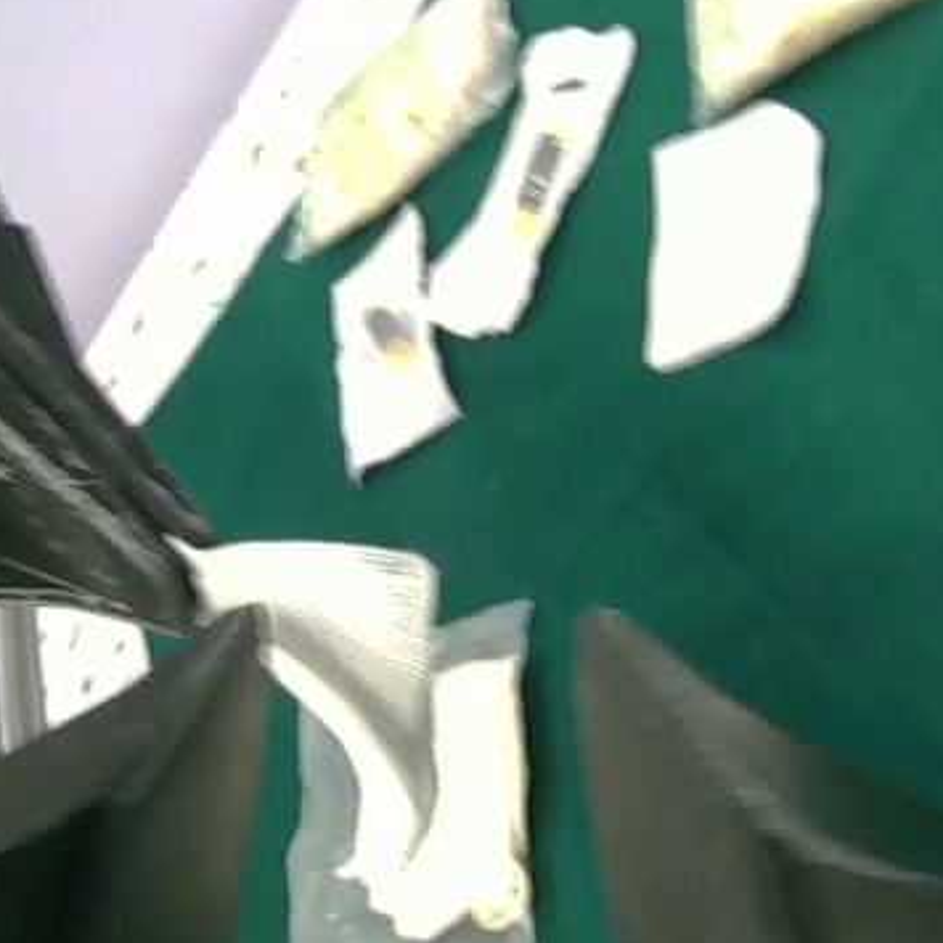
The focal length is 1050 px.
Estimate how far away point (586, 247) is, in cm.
32.6
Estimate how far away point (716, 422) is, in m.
0.263
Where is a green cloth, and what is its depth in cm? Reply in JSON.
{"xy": [941, 517], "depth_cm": 21.1}
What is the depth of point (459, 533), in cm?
32.4
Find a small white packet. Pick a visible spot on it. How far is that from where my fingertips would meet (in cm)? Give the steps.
Where the fingertips would meet: pixel (419, 632), depth ≈ 14.9 cm
Small white packet: pixel (576, 67), depth ≈ 35.8 cm
Ahead = object depth - fingertip depth = 35.8 - 14.9 = 20.9 cm
Right of the fingertips ≈ 5.2 cm
Down from the fingertips ≈ -16.9 cm
Distance = sqrt(ahead^2 + right^2 + down^2) = sqrt(20.9^2 + 5.2^2 + (-16.9)^2) = 27.4 cm
